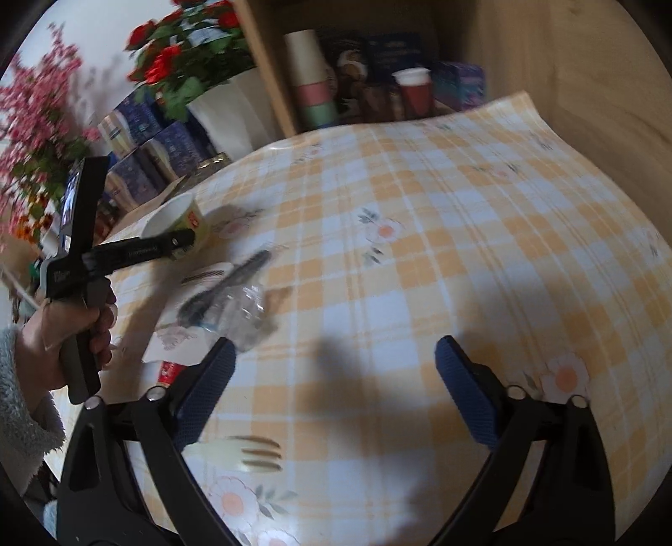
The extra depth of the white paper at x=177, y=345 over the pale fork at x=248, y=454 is 4.5 cm.
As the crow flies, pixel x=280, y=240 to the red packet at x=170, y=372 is 15.7 cm.
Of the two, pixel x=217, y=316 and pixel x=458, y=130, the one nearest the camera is pixel x=217, y=316.
